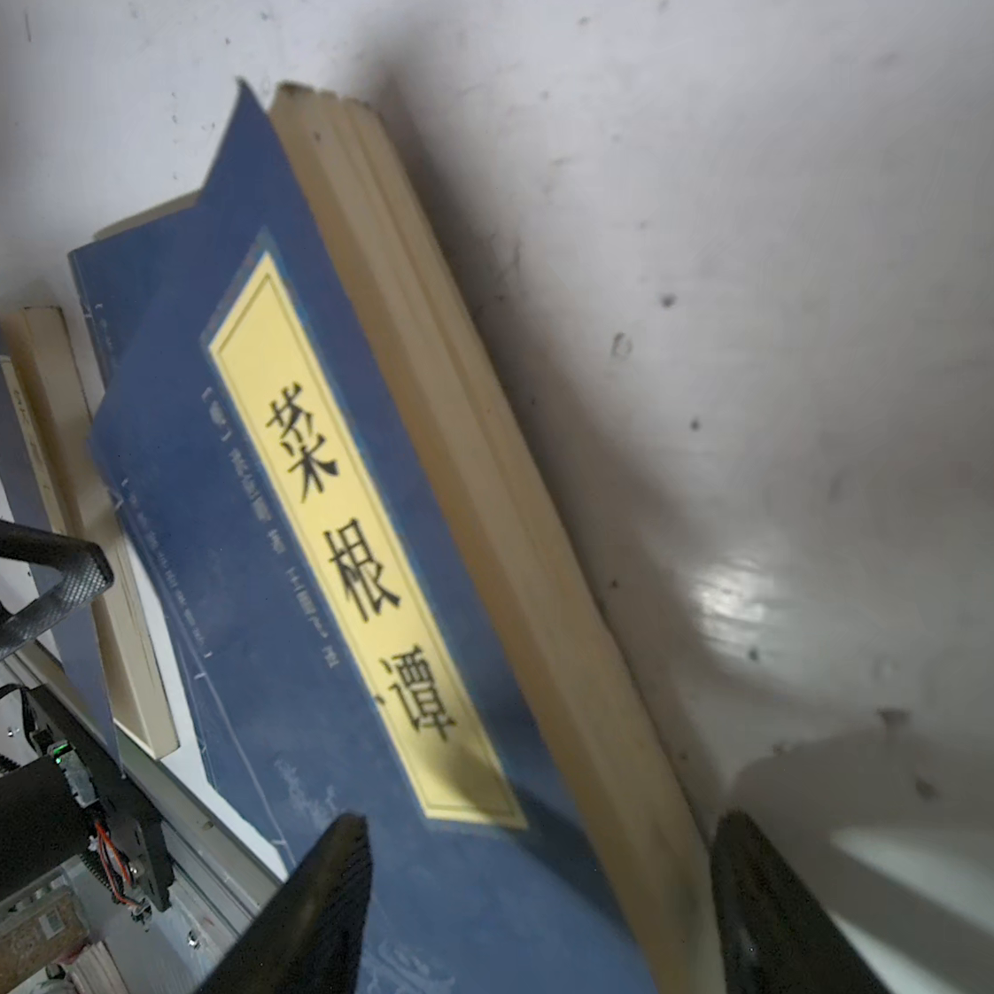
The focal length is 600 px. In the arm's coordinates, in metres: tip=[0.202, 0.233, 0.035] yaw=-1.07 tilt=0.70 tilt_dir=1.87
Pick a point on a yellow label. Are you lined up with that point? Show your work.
Yellow label: at (359, 569)
Where the gripper would land if lowered vertically: (536, 842)
Gap right in the picture ≈ -0.035 m
Gap up in the picture ≈ 0.035 m
Picture right, in the arm's axes = (cos(yaw), sin(yaw)) = (cos(-1.07), sin(-1.07)) = (0.480, -0.877)
Picture up, in the arm's axes = (-sin(yaw), cos(yaw)) = (0.877, 0.480)
Move = gap right * picture right + gap up * picture up = -0.035 * (0.480, -0.877) + 0.035 * (0.877, 0.480) = (0.014, 0.047) m
New position = tip + move = (0.202, 0.233) + (0.014, 0.047) = (0.216, 0.280) m
Distance to move = sqrt(0.014^2 + 0.047^2) = 0.049 m
Lined up (within 0.02 m)? 0.049 >= 0.02, so no
